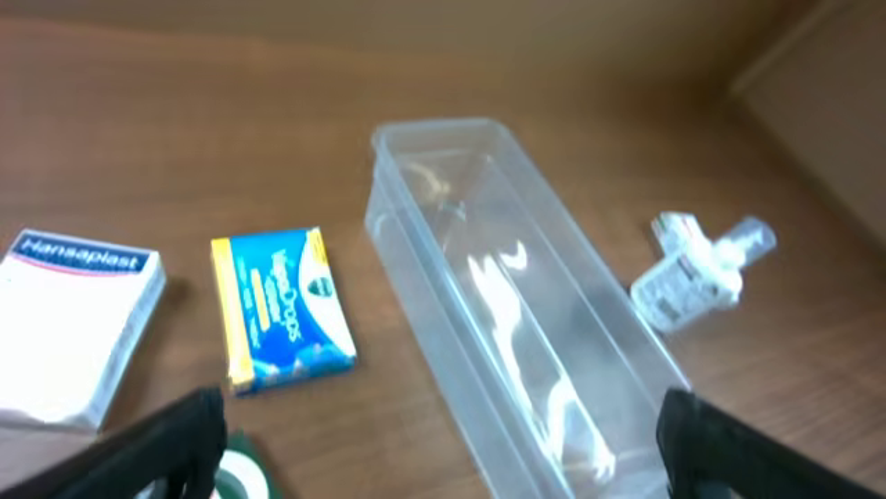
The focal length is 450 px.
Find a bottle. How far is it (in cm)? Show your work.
Location: (690, 286)
Opposite edges: (692, 240), (720, 308)
Apparent size = sqrt((720 - 692)**2 + (308 - 240)**2) = 74 px
Physical size ~ 6.7 cm
Distance from the camera = focal length * physical size / apparent size = 450 * 6.7 / 74 = 40.7 cm
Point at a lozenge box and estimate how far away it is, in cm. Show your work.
Location: (287, 334)
Opposite edges: (223, 316), (338, 301)
Apparent size = sqrt((338 - 223)**2 + (316 - 301)**2) = 116 px
Physical size ~ 7.7 cm
Distance from the camera = focal length * physical size / apparent size = 450 * 7.7 / 116 = 29.9 cm
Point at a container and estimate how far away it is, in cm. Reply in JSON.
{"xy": [555, 369], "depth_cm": 39.4}
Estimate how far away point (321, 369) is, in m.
0.315
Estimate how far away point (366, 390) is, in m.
0.330
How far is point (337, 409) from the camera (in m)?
0.315
